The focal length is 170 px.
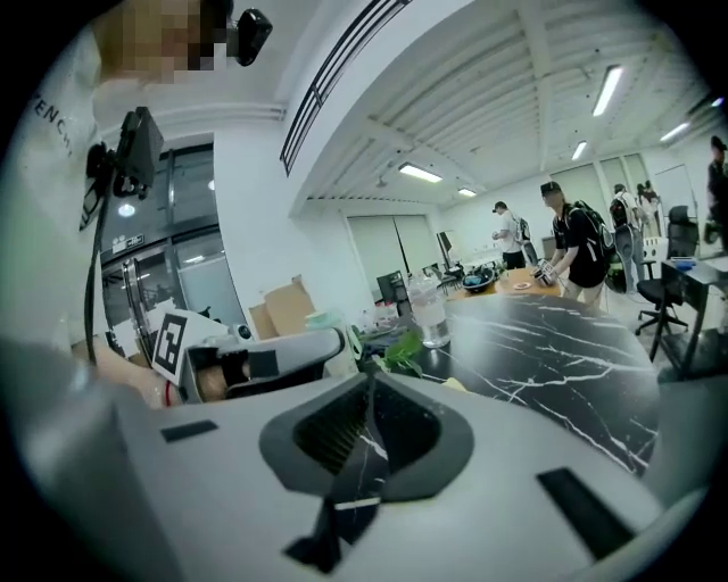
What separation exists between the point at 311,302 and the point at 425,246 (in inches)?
159.21

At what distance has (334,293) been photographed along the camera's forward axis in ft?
10.662

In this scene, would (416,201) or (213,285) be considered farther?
(416,201)

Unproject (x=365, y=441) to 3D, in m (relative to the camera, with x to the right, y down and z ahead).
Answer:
(-0.005, 0.240, 0.218)

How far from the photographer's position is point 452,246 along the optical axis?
5406 millimetres

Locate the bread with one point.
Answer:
(455, 385)

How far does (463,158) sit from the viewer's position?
270.2 centimetres

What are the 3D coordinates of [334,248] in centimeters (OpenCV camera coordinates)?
(-67.6, -81.7, 333.6)

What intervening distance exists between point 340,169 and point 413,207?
312.4 centimetres

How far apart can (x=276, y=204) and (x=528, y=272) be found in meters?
3.849

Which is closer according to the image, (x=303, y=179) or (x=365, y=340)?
(x=365, y=340)

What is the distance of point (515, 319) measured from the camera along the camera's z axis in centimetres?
38.4

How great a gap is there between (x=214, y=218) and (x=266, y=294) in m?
1.728

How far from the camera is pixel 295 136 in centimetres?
215.3

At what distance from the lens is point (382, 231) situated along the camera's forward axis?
432.0 cm

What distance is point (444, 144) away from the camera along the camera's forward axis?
2220 mm

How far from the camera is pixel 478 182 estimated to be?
12.837 feet

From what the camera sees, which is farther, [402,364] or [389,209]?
[389,209]
